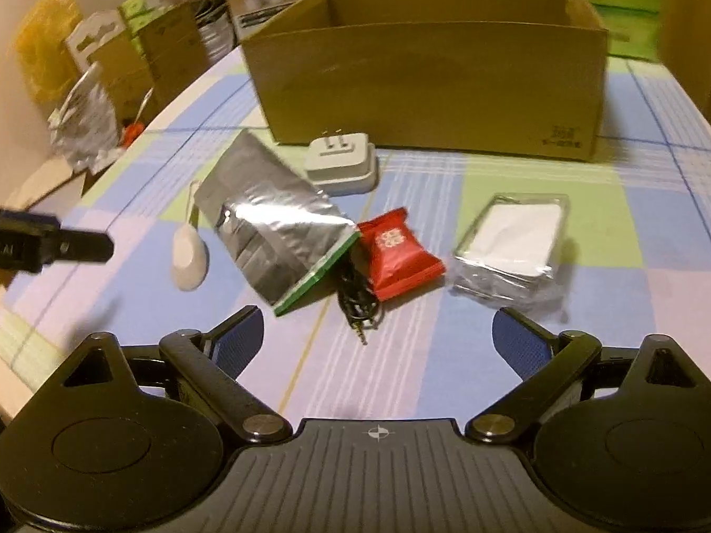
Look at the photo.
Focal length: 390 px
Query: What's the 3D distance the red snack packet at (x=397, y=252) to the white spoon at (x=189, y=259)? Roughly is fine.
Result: 17 cm
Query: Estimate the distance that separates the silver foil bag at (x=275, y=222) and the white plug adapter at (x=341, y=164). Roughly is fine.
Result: 9 cm
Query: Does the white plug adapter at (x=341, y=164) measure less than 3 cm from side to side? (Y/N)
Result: N
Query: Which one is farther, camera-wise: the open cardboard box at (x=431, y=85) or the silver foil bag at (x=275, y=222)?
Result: the open cardboard box
